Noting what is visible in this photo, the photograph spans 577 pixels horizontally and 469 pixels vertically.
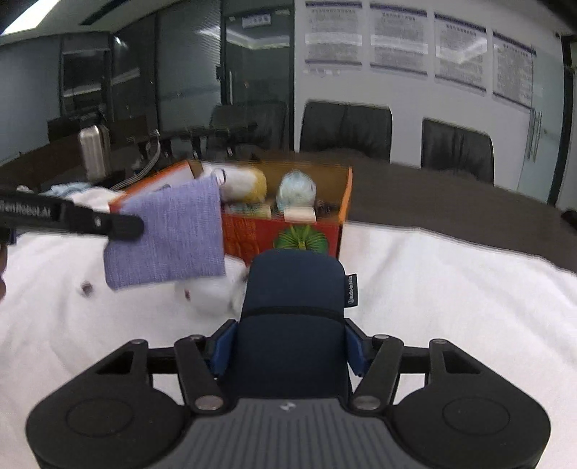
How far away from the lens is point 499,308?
237 millimetres

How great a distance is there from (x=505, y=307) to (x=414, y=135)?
8.704 ft

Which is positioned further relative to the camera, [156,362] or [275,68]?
[275,68]

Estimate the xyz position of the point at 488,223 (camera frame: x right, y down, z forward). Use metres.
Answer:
(0.419, -0.078, 0.448)

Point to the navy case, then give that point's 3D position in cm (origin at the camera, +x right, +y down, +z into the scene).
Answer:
(292, 299), at (0.1, 1.9, 12.6)

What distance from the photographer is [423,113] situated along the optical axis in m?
2.147

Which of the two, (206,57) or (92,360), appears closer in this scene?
(92,360)

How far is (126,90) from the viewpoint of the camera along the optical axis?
2.835m

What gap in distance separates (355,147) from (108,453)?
1.428m

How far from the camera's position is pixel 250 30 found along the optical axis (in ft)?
7.078

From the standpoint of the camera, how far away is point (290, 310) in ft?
0.403

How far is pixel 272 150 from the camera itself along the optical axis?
0.926 meters

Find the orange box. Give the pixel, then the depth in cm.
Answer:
(288, 231), 26.6 cm

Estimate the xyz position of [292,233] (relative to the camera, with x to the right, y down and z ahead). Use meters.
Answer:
(0.003, -0.027, 0.267)

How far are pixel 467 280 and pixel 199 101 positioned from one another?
11.394ft

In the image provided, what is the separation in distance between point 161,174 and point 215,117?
124.8 centimetres

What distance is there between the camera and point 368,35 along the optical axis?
6.151 feet

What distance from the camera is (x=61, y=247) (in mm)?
347

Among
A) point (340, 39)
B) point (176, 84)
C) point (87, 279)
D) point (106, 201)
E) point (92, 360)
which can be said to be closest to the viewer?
point (92, 360)
